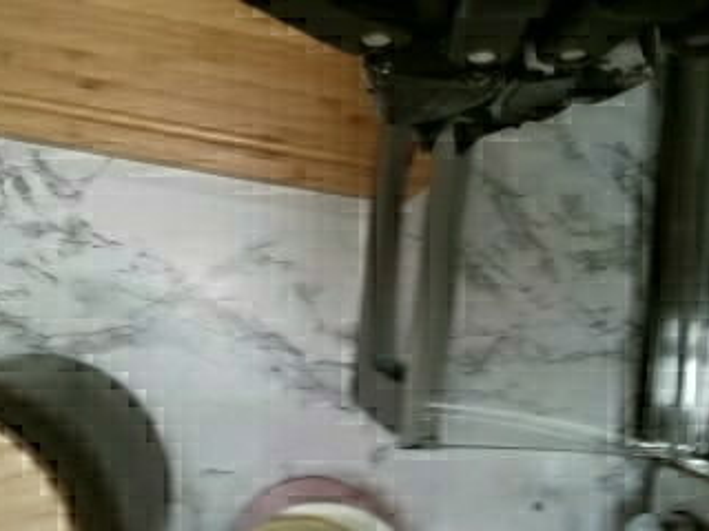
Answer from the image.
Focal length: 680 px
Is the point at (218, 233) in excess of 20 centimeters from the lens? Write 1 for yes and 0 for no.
1
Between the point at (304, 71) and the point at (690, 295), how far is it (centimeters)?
Roughly 25.9 centimeters in a straight line.
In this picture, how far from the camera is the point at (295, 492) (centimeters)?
That's 37.6 centimeters.
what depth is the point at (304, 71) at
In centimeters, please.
It's roughly 40.4 centimeters from the lens.
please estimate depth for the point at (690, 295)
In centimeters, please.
That's 40.4 centimeters.
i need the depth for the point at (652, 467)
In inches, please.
16.5 inches from the camera.
